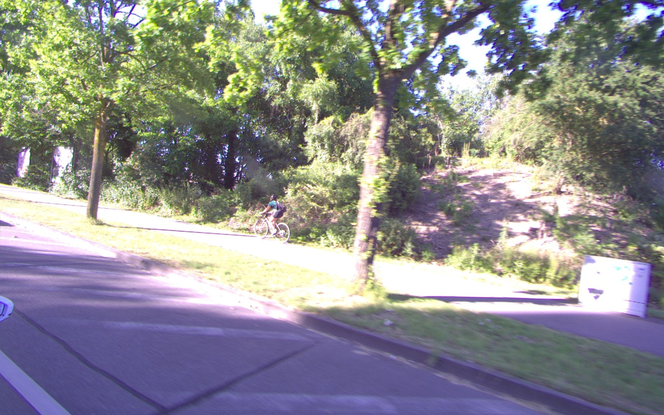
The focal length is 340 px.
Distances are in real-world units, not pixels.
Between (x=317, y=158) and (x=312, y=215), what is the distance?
7.56m

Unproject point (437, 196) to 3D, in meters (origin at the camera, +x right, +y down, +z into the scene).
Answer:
(4.86, -0.92, 15.88)

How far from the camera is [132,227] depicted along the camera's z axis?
11.9m

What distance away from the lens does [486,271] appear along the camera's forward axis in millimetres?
10624

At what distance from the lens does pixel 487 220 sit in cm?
1395

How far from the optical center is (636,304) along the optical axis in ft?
24.1

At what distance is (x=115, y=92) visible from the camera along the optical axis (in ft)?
28.5

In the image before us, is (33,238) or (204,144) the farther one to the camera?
(204,144)

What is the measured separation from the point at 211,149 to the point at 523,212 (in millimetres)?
18835

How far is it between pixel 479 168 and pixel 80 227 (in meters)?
17.5

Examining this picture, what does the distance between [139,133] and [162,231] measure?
13.7 meters

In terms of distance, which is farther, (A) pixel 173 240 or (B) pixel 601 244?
(B) pixel 601 244

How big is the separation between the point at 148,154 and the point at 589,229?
2221 cm

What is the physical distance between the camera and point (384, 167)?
5798 mm

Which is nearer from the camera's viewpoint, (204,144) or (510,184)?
(510,184)

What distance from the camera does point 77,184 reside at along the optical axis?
2165 cm

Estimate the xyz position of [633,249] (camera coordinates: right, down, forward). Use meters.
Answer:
(9.72, 1.02, 11.06)

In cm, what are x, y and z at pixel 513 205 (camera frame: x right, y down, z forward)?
(772, -48, 1465)

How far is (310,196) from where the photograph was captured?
15410 millimetres

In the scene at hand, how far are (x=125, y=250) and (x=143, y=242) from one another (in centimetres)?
164

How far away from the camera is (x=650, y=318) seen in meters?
7.33

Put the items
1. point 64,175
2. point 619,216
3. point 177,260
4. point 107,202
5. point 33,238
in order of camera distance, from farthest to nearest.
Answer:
point 64,175 > point 107,202 > point 619,216 > point 33,238 > point 177,260

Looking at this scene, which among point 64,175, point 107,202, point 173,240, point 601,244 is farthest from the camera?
point 64,175
